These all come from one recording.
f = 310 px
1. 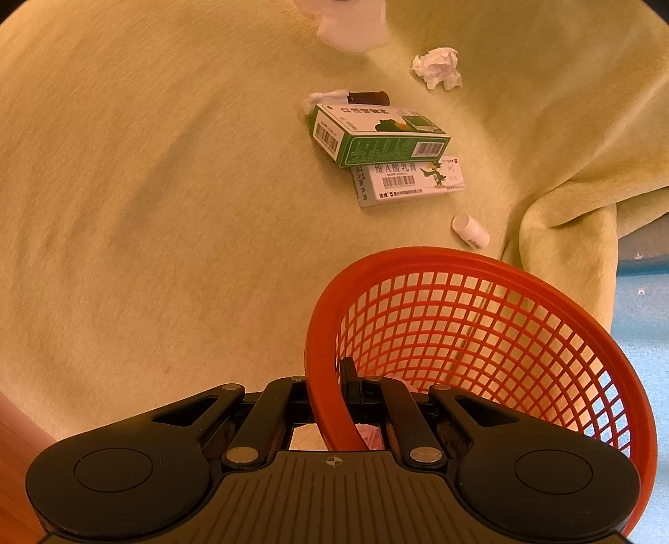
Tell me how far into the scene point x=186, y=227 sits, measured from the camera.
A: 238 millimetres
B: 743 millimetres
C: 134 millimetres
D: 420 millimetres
A
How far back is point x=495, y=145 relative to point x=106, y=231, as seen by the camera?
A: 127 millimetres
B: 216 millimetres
B
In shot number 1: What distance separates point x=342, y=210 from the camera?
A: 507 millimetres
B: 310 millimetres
B
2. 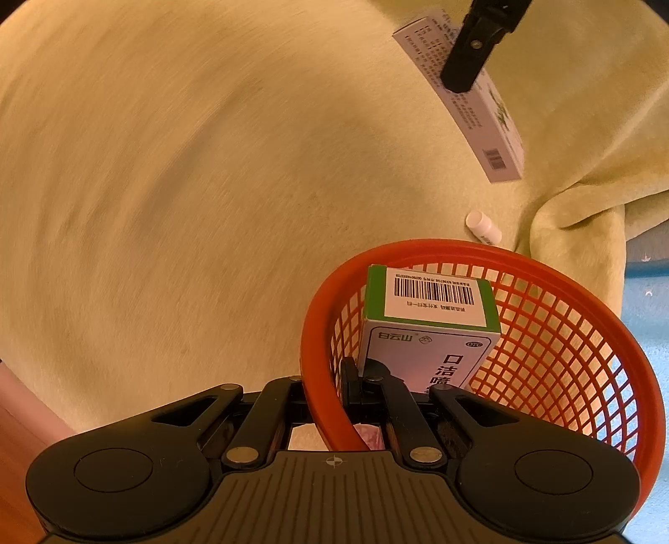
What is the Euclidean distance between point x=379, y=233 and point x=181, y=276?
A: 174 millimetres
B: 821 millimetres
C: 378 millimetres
A
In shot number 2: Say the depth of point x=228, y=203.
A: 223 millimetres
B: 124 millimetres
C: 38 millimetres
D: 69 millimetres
A
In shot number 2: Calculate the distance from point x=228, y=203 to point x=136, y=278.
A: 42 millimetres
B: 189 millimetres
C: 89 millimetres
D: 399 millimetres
C
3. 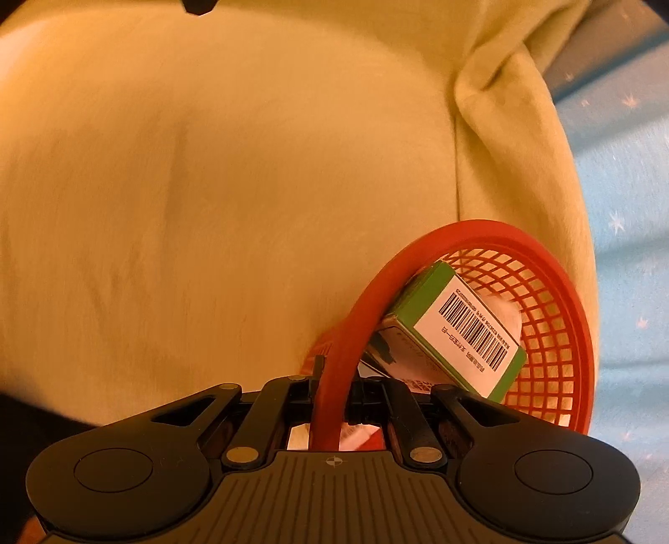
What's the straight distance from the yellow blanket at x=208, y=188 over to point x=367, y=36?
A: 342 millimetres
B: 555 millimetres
A
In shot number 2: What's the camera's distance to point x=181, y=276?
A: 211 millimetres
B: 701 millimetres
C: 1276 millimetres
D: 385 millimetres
A
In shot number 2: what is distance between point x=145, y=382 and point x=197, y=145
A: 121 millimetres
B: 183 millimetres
B
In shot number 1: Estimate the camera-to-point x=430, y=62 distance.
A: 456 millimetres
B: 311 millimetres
B
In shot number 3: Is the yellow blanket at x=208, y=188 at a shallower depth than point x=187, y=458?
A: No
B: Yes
A
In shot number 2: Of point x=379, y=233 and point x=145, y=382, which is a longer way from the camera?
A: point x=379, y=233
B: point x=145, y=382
A
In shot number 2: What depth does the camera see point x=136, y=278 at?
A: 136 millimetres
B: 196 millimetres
B
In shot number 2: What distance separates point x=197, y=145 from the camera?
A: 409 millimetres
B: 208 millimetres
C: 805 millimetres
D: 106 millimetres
B
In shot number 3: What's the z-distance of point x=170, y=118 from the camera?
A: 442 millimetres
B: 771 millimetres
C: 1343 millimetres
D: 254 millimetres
D
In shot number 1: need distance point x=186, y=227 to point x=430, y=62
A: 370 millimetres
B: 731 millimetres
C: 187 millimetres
A
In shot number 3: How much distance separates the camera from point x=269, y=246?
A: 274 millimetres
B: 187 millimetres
A
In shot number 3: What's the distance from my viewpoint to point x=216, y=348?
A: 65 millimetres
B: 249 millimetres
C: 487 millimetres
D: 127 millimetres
B
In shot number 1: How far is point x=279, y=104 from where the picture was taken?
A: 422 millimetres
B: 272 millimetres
B
